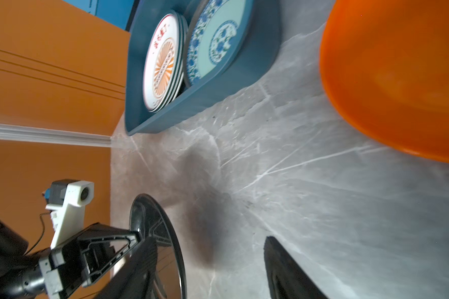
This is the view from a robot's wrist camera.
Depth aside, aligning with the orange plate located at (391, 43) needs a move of 123 millimeters to the right and 94 millimeters up.
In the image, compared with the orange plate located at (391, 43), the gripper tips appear lower.
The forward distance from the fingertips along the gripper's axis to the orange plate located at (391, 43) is 68 millimeters.
